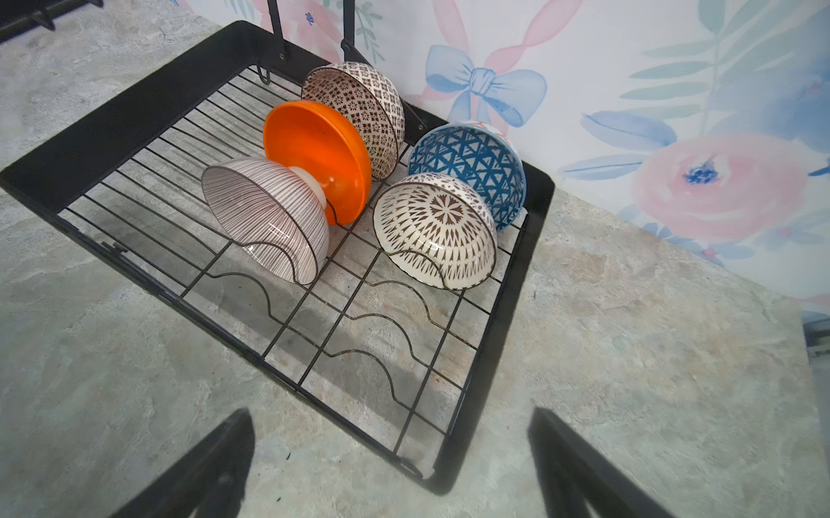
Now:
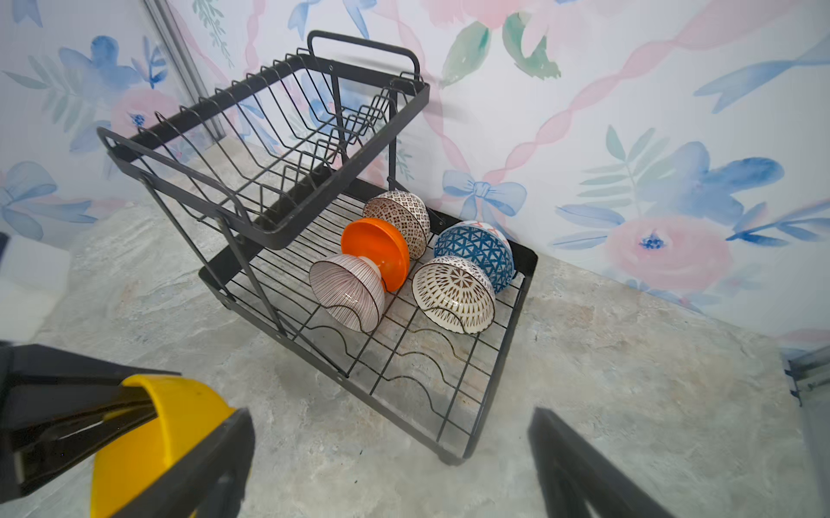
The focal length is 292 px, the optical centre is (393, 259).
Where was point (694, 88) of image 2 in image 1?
out of view
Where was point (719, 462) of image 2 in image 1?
[734, 448]
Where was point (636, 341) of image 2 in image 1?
[652, 301]
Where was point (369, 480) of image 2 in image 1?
[299, 495]
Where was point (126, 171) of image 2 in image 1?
out of view
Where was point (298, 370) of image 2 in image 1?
[198, 337]
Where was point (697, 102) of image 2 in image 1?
out of view
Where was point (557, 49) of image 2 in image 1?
out of view
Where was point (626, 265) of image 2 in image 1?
[654, 204]
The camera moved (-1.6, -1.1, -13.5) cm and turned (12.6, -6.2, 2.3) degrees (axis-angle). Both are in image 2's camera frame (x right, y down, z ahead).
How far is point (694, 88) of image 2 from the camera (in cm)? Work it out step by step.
In image 1: out of view, so can't triangulate
Estimated depth ≈ 30.0 cm
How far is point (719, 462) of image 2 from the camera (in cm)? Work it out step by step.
In image 1: (734, 448)
Lens distortion: small, but non-square pixels can throw off triangulation
Estimated depth ≈ 33.2 cm
